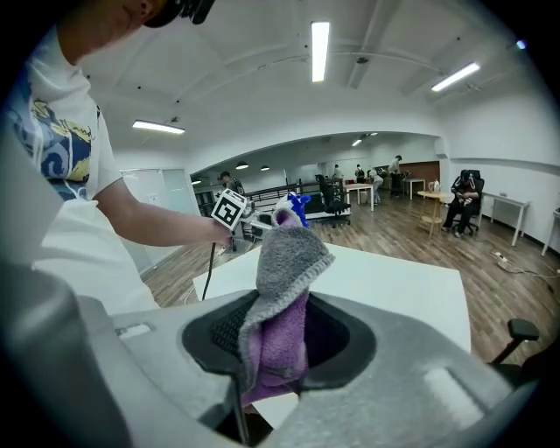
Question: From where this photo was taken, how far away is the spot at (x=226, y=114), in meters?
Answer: 2.793

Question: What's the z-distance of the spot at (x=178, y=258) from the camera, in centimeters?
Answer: 257.0

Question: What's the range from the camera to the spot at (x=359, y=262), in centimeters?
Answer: 46.6

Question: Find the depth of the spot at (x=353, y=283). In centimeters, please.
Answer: 37.9

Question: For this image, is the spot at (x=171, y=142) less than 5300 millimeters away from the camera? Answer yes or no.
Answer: yes

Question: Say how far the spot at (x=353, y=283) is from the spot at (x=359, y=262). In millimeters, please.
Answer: 121

